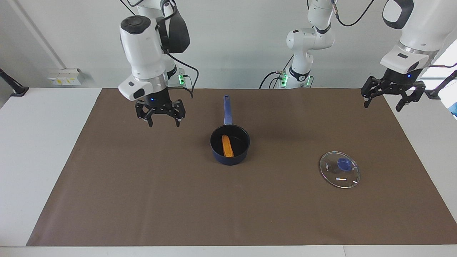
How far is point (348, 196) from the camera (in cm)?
88.4
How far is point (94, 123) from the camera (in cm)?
108.7
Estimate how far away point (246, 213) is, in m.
0.84
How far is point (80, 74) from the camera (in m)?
1.90
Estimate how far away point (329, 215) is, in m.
0.84
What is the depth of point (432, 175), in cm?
95.3
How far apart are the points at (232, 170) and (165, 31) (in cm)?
60.0
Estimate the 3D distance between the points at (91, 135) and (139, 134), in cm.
22.2
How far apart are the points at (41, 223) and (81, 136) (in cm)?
39.1
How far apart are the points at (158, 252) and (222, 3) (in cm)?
147.7
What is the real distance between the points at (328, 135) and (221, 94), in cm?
59.0
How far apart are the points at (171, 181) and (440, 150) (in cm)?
124.2
